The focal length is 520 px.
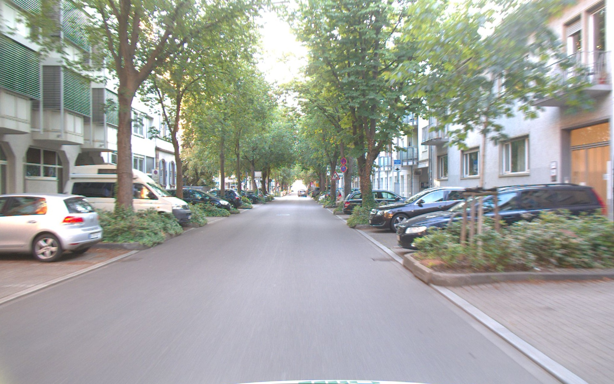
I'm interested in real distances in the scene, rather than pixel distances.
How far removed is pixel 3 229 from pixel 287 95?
72.9 feet

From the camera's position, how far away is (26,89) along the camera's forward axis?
18.7m

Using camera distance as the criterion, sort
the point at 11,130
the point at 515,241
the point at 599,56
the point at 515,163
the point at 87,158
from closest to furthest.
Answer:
the point at 515,241 < the point at 599,56 < the point at 11,130 < the point at 515,163 < the point at 87,158

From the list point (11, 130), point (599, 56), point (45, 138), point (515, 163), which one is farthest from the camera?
point (515, 163)

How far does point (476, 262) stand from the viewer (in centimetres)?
863

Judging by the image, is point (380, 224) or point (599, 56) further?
point (380, 224)

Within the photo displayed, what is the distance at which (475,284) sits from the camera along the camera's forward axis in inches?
322

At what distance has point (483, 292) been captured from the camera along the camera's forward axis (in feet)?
25.3

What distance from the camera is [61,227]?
38.0 feet

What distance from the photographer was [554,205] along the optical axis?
11595mm

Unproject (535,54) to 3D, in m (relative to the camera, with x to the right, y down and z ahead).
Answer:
(3.82, -2.18, 8.83)

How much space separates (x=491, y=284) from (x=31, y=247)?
9.45 metres

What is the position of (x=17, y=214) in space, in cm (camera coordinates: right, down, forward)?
(-662, 56, 1161)

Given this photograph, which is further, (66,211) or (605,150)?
(605,150)

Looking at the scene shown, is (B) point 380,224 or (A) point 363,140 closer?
(B) point 380,224

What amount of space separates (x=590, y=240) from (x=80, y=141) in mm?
20980

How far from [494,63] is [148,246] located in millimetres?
10408

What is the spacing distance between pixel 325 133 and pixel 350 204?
46.2 feet

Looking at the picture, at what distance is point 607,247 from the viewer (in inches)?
353

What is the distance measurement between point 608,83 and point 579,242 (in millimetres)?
8222

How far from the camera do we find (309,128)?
133 ft

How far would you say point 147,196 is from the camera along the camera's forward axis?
19873 millimetres

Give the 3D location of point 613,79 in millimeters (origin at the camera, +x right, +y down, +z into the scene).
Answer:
(8556, -2965, 14676)
